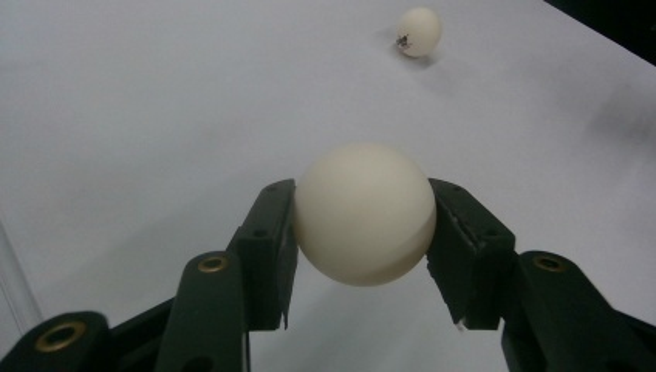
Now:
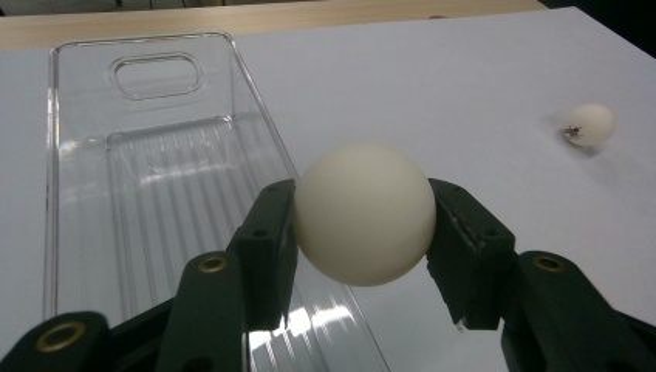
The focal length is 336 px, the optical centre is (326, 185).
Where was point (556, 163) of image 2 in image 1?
[389, 78]
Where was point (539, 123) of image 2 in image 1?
[373, 38]
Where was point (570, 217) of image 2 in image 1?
[402, 133]
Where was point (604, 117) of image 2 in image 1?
[427, 19]
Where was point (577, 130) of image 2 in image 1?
[406, 39]
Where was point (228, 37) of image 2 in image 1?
out of view
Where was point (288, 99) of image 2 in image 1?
[33, 43]
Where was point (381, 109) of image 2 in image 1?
[176, 43]
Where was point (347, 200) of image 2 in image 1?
moved
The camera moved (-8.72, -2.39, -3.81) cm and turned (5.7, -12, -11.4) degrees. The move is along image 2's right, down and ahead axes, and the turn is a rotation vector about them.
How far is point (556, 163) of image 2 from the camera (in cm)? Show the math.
Match in image 1: (389, 78)
Lens distortion: small
With the camera's turn undone = (389, 78) rotated by (-5.7, 12, 11.4) degrees = (481, 130)
Disparity in x = 481 - 556 = -75 px
Pixels from centre = 481 - 326 = 155 px
Depth = (focal length * move right - pixels from centre * move ahead) / disparity = (336 * (-8.72) - 155 * (-3.81)) / (-75) = (-2929.92 - (-590.55)) / (-75) = -2339.37 / (-75) = 31.2 cm
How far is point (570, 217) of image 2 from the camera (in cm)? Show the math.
Match in image 1: (402, 133)
Lens distortion: small
With the camera's turn undone = (402, 133) rotated by (-5.7, 12, 11.4) degrees = (486, 188)
Disparity in x = 486 - 570 = -84 px
Pixels from centre = 486 - 326 = 160 px
Depth = (focal length * move right - pixels from centre * move ahead) / disparity = (336 * (-8.72) - 160 * (-3.81)) / (-84) = (-2929.92 - (-609.6)) / (-84) = -2320.32 / (-84) = 27.6 cm
